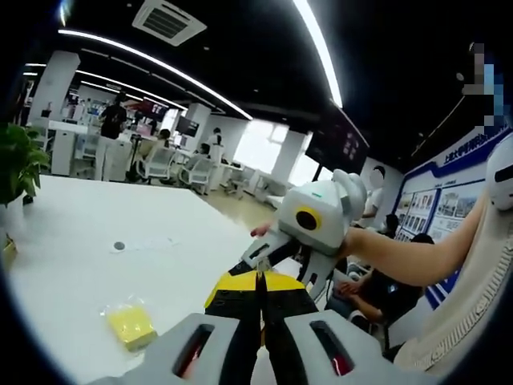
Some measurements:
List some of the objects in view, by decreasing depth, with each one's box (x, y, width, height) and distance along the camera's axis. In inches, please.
- white office chair: [225, 168, 29, 32], 200.9 in
- white desk: [209, 163, 35, 28], 174.2 in
- black computer monitor: [176, 116, 23, 21], 130.0 in
- white office chair: [178, 155, 36, 39], 122.0 in
- white desk: [265, 196, 20, 13], 92.7 in
- white office chair: [137, 146, 39, 38], 92.4 in
- black computer monitor: [305, 102, 64, 72], 33.8 in

